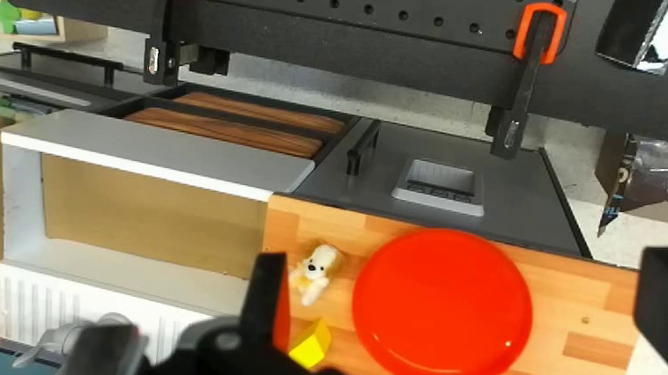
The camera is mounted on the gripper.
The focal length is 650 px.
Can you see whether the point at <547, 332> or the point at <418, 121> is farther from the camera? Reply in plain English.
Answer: Between the point at <547, 332> and the point at <418, 121>, the more distant from the lens is the point at <418, 121>.
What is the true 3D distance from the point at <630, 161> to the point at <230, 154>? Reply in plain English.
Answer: The actual distance between the point at <630, 161> and the point at <230, 154> is close to 61.9 cm.
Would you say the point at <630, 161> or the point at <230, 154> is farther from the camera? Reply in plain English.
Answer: In this photo, of the point at <630, 161> and the point at <230, 154>, the more distant one is the point at <630, 161>.
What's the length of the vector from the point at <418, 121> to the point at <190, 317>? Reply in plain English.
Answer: The Euclidean distance from the point at <418, 121> to the point at <190, 317> measures 59.8 cm.
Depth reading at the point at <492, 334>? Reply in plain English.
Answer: The estimated depth of the point at <492, 334> from the camera is 66.8 cm.
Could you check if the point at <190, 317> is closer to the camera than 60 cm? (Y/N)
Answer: N
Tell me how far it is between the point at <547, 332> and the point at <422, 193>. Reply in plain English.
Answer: distance from the point at <547, 332> to the point at <422, 193> is roughly 21.4 cm
